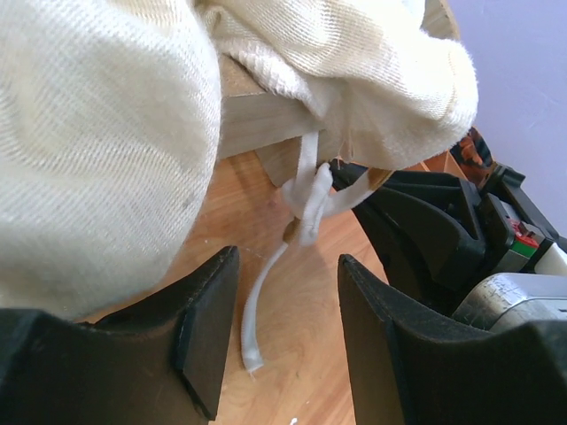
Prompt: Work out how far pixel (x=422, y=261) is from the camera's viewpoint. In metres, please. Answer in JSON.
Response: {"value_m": 0.155}

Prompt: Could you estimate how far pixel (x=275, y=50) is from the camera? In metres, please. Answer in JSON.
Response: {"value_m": 0.086}

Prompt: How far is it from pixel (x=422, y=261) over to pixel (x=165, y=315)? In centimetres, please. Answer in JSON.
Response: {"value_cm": 11.8}

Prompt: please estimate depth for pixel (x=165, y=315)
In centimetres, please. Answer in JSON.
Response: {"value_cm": 7.6}

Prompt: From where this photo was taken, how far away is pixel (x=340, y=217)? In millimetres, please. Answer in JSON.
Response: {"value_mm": 306}

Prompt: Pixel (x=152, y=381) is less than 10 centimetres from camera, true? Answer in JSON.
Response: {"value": true}

